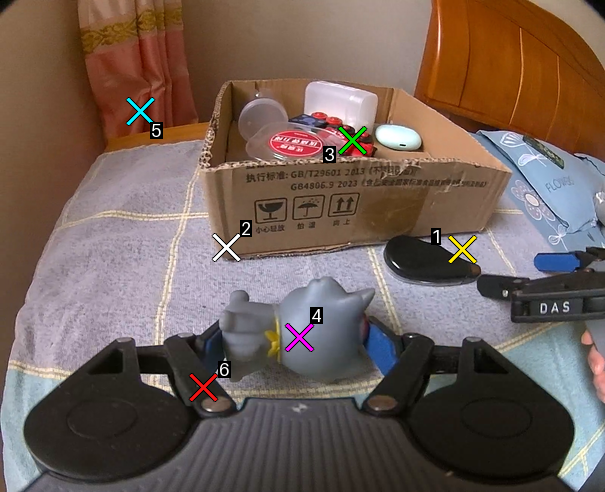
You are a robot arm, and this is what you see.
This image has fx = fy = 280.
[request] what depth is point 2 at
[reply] 0.190 metres from the camera.
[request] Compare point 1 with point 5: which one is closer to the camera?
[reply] That would be point 1.
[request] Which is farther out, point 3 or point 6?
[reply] I think point 3.
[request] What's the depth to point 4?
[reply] The depth is 0.121 metres.
